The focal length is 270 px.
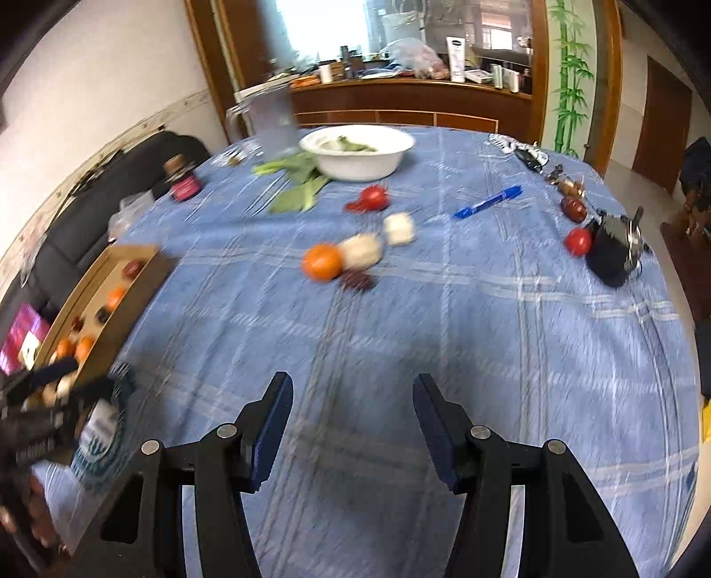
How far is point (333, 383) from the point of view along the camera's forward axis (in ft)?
0.59

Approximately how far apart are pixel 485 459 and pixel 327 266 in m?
0.19

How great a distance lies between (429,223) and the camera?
26.6 centimetres

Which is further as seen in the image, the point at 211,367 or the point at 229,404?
the point at 211,367

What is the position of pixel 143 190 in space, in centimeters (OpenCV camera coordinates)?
(-96.0, -53.7, 90.6)

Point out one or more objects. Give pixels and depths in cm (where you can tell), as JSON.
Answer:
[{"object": "blue pen", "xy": [488, 202], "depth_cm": 27.8}, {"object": "tray", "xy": [147, 285], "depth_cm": 25.8}, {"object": "bowl", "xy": [358, 151]}, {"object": "red fruit", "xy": [372, 199], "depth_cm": 28.3}, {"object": "dark date", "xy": [357, 280], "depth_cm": 21.9}]

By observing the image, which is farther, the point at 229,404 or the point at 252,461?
the point at 229,404

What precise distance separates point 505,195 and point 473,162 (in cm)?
10.6

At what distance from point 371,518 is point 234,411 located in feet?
0.39

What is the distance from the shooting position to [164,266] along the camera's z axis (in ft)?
0.92

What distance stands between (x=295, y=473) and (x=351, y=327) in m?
0.11

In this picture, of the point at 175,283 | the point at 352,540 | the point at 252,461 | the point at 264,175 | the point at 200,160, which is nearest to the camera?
the point at 252,461

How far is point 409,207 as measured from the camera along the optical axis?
0.942 feet

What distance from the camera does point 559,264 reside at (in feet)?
0.68

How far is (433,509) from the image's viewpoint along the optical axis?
0.12 m

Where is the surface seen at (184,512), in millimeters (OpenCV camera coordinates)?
(-119, 148, 125)

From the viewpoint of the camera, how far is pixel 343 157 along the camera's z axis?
0.29 metres

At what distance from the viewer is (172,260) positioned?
0.31 m
